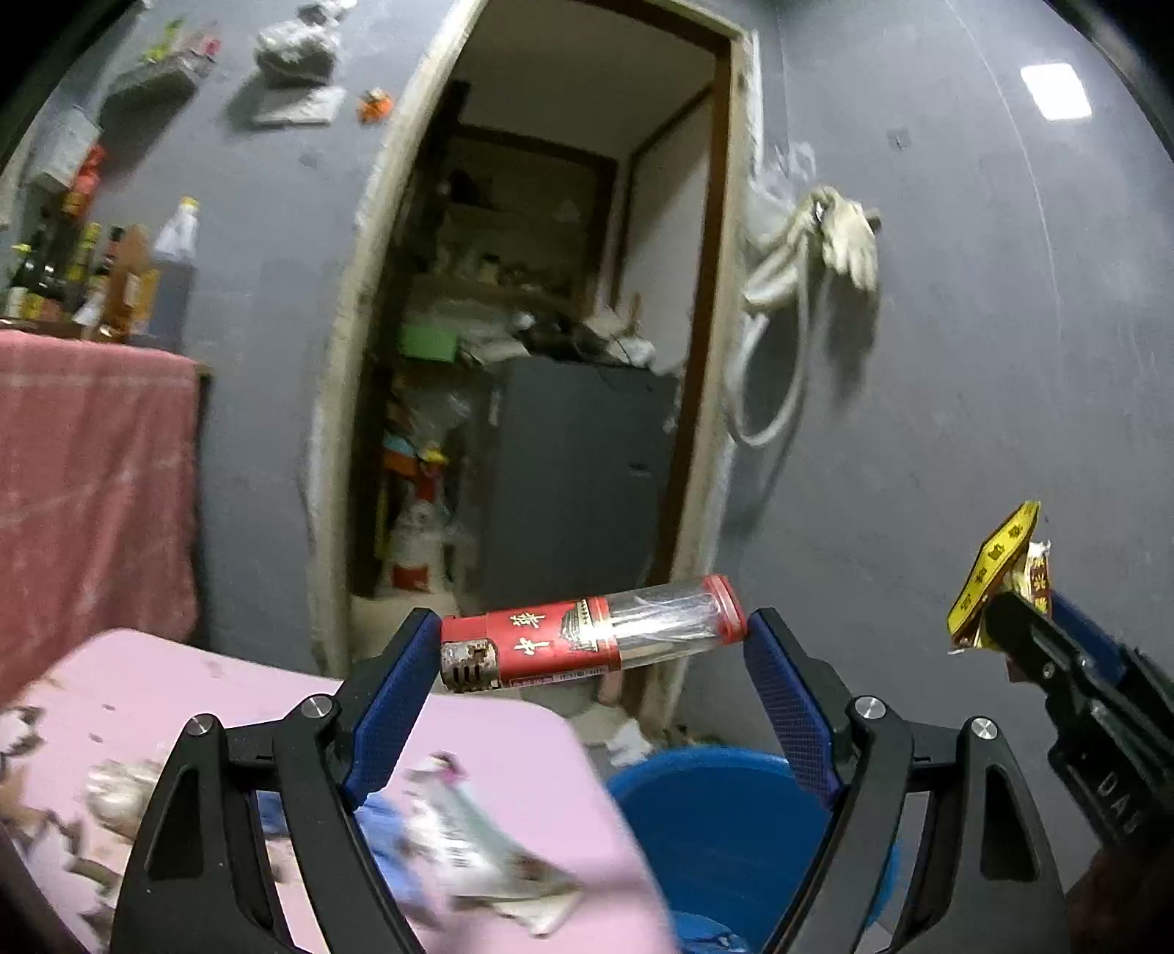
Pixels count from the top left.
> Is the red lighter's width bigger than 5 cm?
no
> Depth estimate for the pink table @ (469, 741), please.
27.6 cm
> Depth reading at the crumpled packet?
17.6 cm
